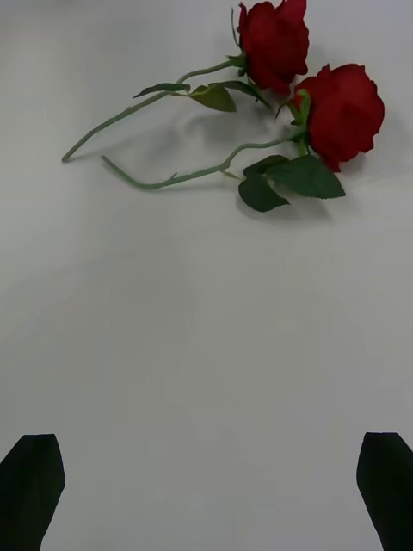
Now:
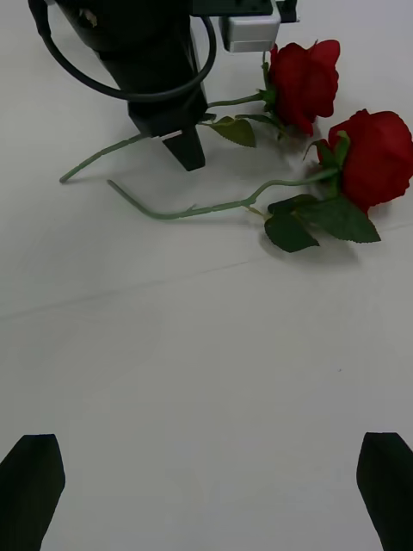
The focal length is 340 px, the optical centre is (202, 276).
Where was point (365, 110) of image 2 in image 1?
[328, 66]
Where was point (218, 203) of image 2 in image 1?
[199, 170]
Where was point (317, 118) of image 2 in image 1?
[297, 77]
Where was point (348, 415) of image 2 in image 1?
[312, 360]
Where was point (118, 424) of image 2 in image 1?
[112, 370]
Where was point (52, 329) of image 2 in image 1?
[58, 291]
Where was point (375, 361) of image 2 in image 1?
[340, 311]
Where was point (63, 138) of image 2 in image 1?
[62, 120]
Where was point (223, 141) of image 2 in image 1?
[204, 109]
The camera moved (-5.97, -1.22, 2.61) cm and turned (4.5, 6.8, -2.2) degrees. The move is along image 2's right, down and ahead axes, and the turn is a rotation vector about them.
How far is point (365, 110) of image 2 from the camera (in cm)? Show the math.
Same point in image 1: (328, 66)
Lens distortion: small
Without the rotation = (328, 66) rotated by (-4.5, -6.8, 2.2) degrees = (286, 112)
Parallax in x = 286 − 365 = -79 px
Pixels from centre = 286 − 202 = 84 px
Depth = (focal length × move right − pixels from centre × move ahead) / parallax = (340 × (-5.97) − 84 × 2.61) / (-79) = (-2029.8 − 219.24) / (-79) = -2249.04 / (-79) = 28.5 cm
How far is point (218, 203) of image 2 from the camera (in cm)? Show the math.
Same point in image 1: (199, 170)
Lens distortion: small
Without the rotation = (199, 170) rotated by (-4.5, -6.8, 2.2) degrees = (162, 197)
Parallax in x = 162 − 218 = -56 px
Pixels from centre = 162 − 202 = -40 px
Depth = (focal length × move right − pixels from centre × move ahead) / parallax = (340 × (-5.97) − (-40) × 2.61) / (-56) = (-2029.8 − (-104.4)) / (-56) = -1925.4 / (-56) = 34.4 cm
